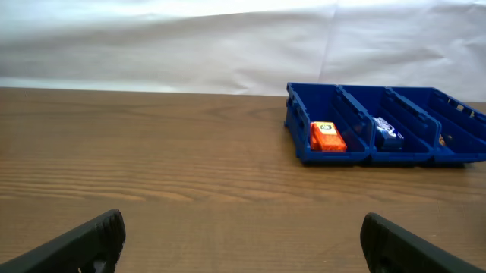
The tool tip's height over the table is 16.2 centimetres.
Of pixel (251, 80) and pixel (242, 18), pixel (251, 80) is lower.
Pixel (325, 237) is 0.0 centimetres above the table.
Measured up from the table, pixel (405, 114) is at 6.3 centimetres.
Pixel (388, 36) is 15.4 centimetres above the table.
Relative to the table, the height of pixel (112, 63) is 6.9 centimetres.
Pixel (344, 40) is 14.2 centimetres above the table.
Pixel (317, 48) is 12.3 centimetres above the table.
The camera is 24.4 centimetres above the table.
